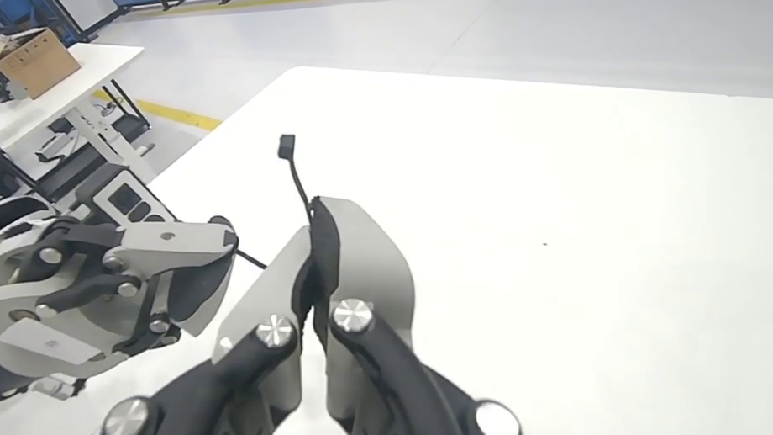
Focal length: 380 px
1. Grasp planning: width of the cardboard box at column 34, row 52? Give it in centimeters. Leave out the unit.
23.1
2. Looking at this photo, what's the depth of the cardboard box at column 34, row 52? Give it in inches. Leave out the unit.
53.6
